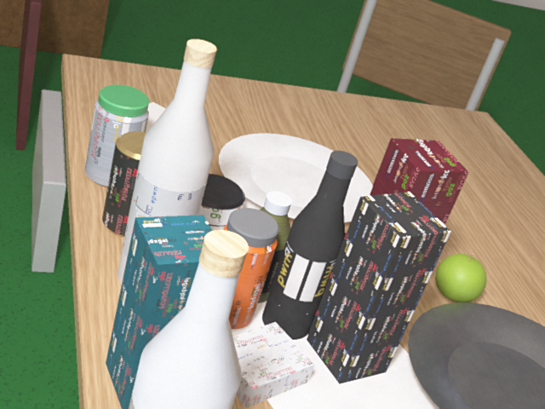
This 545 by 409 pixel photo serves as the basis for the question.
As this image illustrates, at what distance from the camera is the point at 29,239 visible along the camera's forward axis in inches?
90.94

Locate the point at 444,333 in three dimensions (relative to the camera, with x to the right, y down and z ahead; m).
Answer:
(0.213, 0.160, 1.005)

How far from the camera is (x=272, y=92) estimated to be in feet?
4.922

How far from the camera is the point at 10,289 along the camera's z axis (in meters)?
2.123

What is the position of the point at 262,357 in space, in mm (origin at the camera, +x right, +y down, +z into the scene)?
(-10, 162, 858)

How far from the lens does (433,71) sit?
237.0 centimetres

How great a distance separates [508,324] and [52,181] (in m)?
1.346

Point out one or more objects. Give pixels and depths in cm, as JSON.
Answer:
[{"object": "bottle", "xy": [311, 251], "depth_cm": 87.1}, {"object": "box", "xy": [269, 364], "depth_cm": 85.2}]

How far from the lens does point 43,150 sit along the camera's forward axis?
2171 millimetres

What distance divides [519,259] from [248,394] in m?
0.577

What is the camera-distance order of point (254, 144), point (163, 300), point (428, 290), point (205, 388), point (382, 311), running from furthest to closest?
point (254, 144) > point (428, 290) > point (382, 311) > point (163, 300) > point (205, 388)

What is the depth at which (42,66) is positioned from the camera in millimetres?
3225

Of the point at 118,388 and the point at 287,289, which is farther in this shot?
the point at 287,289

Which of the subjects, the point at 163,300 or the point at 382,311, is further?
the point at 382,311

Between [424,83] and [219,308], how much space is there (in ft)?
6.414

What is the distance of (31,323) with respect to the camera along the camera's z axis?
2.040 m

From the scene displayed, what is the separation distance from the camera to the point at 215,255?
1.732 feet
